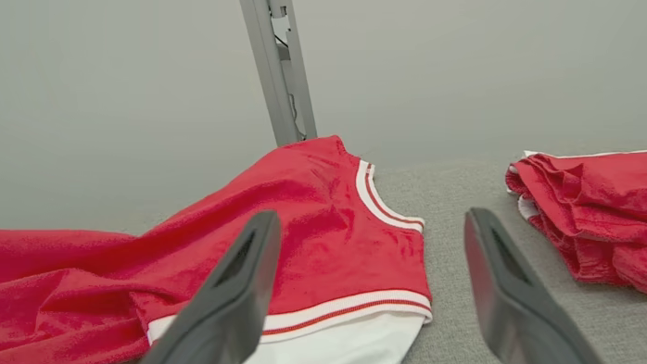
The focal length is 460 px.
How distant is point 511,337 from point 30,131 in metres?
0.820

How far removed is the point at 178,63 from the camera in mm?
677

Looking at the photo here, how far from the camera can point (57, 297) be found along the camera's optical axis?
10.47 inches

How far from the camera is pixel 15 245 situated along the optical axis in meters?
0.292

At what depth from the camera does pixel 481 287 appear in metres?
0.091

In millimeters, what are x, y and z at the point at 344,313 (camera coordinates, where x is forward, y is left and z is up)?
(253, -11, -70)

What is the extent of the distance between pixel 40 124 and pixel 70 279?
0.553 m

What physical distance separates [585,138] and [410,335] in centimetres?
62.0

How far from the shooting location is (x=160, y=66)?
67.9 cm

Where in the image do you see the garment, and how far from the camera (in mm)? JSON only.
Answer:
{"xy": [5, 284], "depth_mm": 267}

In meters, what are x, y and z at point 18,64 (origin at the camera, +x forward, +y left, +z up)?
(0.685, 0.442, 0.171)

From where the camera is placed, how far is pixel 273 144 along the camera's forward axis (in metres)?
0.732

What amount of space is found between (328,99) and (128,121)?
306mm

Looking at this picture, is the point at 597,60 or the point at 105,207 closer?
the point at 597,60

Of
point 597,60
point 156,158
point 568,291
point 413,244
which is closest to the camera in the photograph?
point 568,291

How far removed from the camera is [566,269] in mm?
268

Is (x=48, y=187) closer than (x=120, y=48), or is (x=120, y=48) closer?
(x=120, y=48)

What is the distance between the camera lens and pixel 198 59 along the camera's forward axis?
2.209 feet
